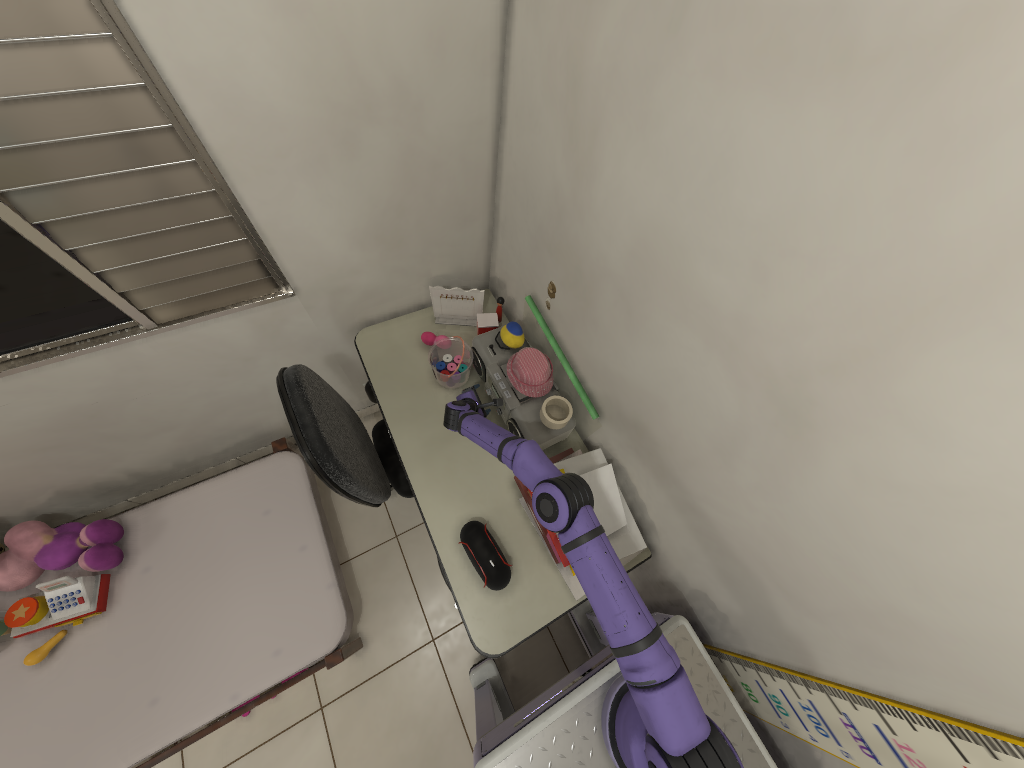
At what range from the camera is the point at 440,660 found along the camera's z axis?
1549 millimetres

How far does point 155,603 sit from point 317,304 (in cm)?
123.6

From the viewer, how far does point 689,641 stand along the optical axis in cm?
85.6

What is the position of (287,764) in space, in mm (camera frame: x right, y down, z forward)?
(-842, 1428, 1356)

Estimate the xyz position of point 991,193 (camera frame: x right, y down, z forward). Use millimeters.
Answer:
(433, -172, 326)

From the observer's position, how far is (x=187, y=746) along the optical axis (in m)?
1.224

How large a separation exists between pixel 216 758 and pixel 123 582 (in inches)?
29.16

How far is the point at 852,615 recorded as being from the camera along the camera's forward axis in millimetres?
607

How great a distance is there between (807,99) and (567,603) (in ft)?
3.831

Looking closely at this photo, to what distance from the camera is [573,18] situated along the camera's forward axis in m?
0.663

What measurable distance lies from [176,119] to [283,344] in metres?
0.734

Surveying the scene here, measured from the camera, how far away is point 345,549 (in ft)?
5.589

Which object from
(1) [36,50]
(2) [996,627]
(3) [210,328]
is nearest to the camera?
(2) [996,627]

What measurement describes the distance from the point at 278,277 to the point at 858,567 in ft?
4.856

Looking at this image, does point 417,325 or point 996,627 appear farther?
point 417,325

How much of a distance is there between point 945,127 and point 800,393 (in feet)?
1.086

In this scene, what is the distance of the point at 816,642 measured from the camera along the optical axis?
2.287 ft

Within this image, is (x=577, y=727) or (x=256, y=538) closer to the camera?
(x=577, y=727)

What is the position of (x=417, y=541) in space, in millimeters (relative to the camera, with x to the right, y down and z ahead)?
(-458, 763, 1751)

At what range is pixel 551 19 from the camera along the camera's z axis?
2.330 feet

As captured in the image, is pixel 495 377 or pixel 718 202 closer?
pixel 718 202

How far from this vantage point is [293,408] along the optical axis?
897 mm

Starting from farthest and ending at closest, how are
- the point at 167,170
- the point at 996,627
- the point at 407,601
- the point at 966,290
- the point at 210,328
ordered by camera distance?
the point at 407,601 > the point at 210,328 > the point at 167,170 > the point at 996,627 > the point at 966,290
